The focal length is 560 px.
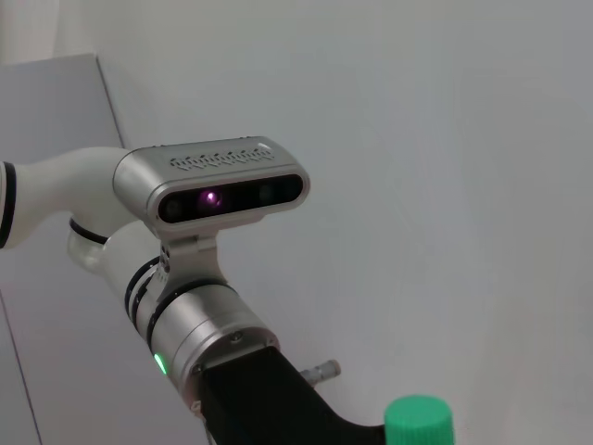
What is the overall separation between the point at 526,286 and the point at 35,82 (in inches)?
39.73

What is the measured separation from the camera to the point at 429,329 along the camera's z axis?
1.786 feet

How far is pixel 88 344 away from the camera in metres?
1.038

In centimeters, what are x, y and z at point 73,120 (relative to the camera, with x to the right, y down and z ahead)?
(-44.9, -20.3, 110.8)

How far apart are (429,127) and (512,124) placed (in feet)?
0.261

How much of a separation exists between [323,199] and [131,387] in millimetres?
645

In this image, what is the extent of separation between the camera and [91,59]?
1.130 metres

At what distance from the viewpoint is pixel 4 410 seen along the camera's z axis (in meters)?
0.988

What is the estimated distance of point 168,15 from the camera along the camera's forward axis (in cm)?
83.2

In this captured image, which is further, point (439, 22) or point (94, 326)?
point (94, 326)

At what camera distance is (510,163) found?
1.407 ft

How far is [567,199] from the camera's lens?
0.401 m

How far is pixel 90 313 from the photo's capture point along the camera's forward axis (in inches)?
40.84

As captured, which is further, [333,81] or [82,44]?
[82,44]

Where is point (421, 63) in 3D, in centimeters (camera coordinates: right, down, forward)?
(9.9, -13.5, 47.4)

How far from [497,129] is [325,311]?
1.080ft

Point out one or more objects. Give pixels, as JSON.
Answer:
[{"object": "cap", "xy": [419, 424]}]

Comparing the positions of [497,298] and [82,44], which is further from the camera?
[82,44]
